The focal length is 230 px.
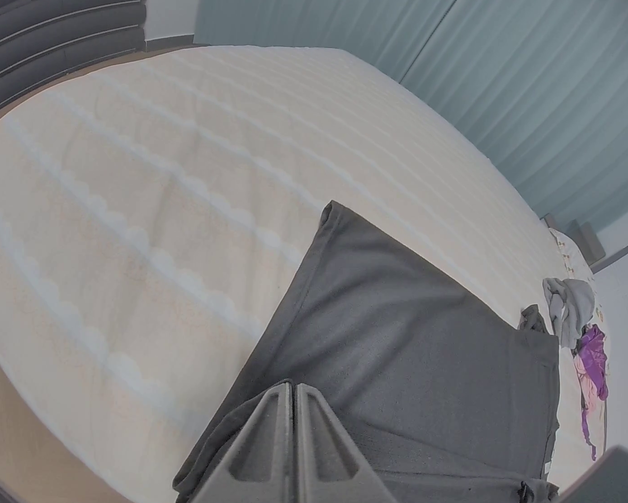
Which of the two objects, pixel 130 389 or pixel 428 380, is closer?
pixel 130 389

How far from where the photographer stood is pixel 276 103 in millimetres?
356

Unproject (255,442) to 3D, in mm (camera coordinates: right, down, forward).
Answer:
(-17, 56, 55)

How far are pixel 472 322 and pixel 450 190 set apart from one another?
0.307 m

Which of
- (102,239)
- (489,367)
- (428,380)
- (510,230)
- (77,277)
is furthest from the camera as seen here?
(510,230)

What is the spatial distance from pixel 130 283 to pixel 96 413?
0.094m

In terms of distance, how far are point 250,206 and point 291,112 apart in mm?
232

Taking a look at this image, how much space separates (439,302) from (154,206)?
313 mm

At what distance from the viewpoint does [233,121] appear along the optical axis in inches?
11.19

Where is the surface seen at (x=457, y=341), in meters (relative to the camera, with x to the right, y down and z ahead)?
(0.171, 0.102, 0.241)

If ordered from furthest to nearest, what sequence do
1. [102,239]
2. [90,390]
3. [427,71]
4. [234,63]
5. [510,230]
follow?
[427,71] > [510,230] > [234,63] > [102,239] > [90,390]

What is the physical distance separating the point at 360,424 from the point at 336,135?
38.5 cm

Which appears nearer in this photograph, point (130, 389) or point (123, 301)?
point (130, 389)

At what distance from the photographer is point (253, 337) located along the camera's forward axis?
162 mm

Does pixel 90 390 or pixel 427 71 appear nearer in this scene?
pixel 90 390

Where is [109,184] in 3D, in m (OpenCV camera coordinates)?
(-0.185, -0.065, 0.166)

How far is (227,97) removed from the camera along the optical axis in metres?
0.315

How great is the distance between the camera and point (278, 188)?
9.74 inches

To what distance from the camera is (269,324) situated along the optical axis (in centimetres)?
16.8

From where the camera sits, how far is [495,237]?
0.465 meters

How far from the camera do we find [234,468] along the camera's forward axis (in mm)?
44

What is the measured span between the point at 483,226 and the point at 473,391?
37.6 centimetres

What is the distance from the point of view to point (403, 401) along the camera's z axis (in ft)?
0.583
